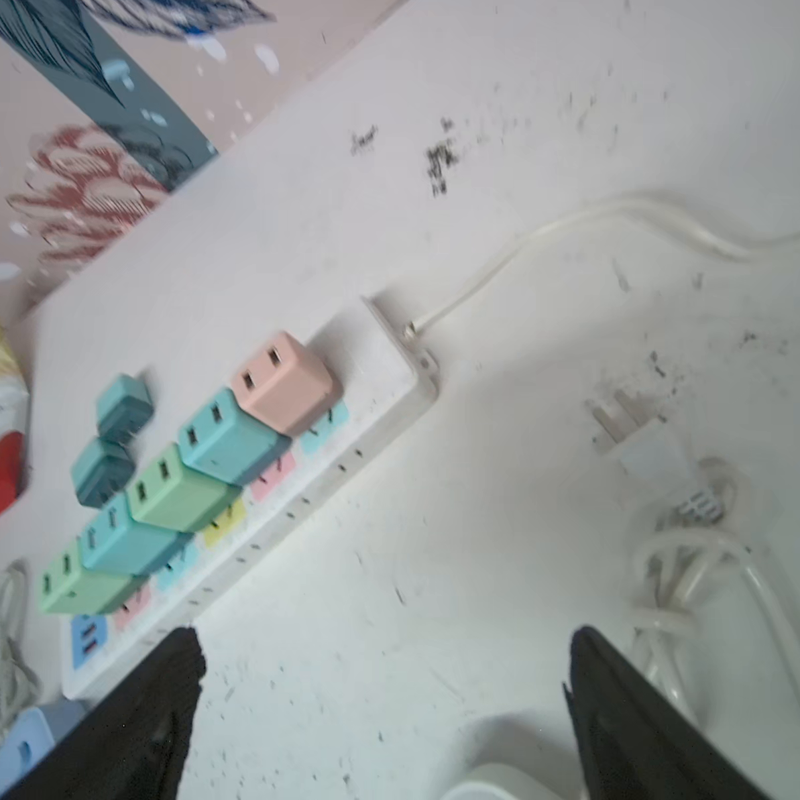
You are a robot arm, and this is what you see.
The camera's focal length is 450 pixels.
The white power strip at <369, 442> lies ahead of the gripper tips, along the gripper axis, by 0.16m.
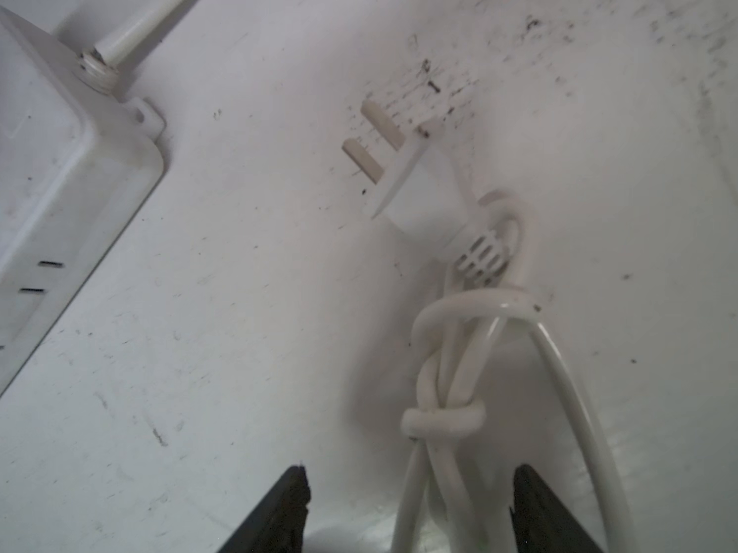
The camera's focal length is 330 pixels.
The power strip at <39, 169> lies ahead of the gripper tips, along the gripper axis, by 0.06m.
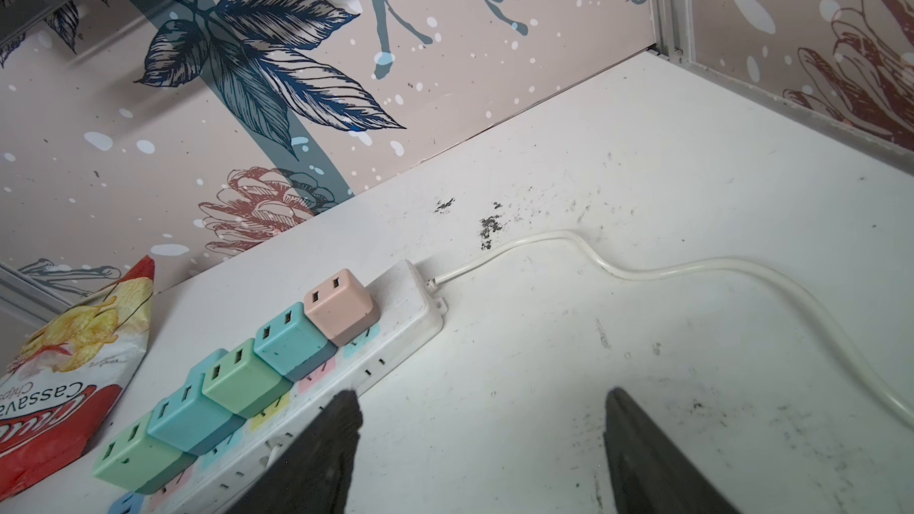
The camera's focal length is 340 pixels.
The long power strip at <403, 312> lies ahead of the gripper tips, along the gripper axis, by 0.15m.
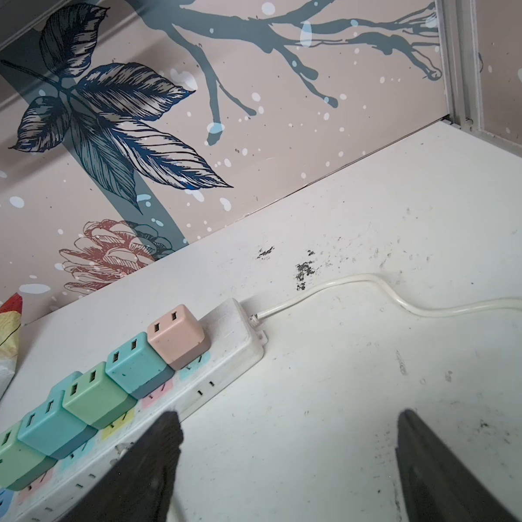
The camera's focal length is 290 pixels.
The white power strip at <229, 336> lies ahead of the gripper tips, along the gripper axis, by 0.17m.
